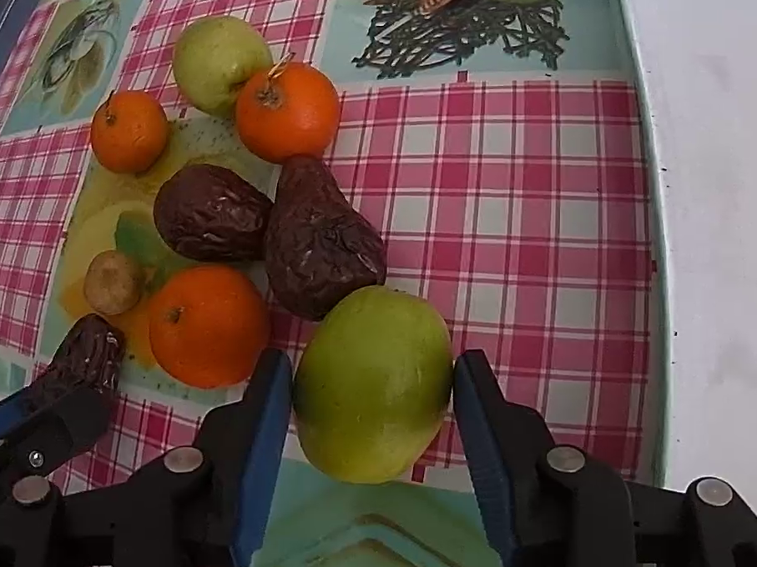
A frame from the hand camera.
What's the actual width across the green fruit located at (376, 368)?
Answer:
3.5 cm, roughly.
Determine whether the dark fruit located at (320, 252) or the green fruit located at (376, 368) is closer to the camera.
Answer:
The green fruit, it seems.
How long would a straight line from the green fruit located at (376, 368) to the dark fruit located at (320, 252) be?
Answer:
About 3.9 cm, straight-line.
